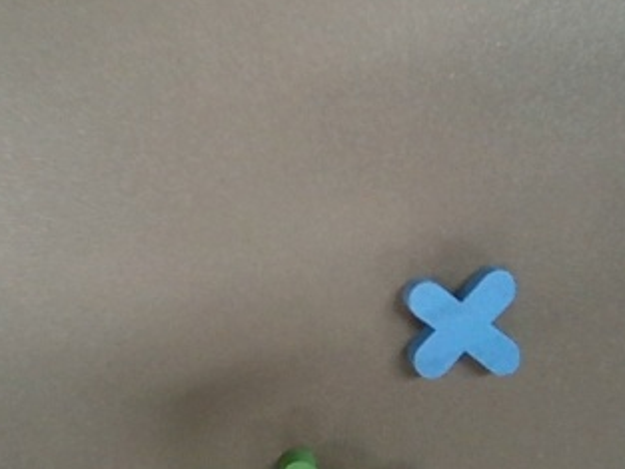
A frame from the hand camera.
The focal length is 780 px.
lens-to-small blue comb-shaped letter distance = Small blue comb-shaped letter not found
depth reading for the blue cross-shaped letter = 7 in
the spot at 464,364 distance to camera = 7 in
